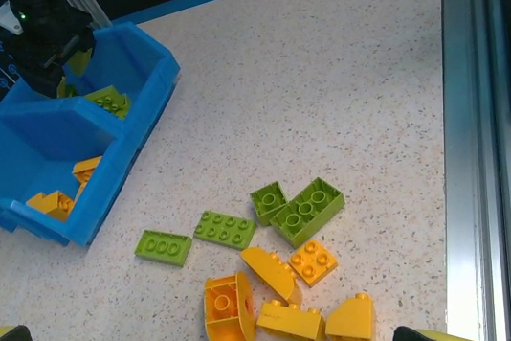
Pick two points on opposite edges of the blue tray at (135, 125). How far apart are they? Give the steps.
True size ≈ 34.5 cm
Opposite edges: (6, 228), (119, 23)
Size in the image = √((119 - 6)² + (228 - 23)²) = 234 px
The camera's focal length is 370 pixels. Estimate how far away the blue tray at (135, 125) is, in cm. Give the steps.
Depth = focal length · true size / size in the image = 370 · 34.5 / 234 = 54.6 cm
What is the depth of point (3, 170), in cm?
57.3
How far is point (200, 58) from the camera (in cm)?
59.8
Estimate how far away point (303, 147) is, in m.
0.411
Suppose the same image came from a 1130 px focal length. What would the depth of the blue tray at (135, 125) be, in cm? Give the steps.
Depth = focal length · true size / size in the image = 1130 · 34.5 / 234 = 166.6 cm
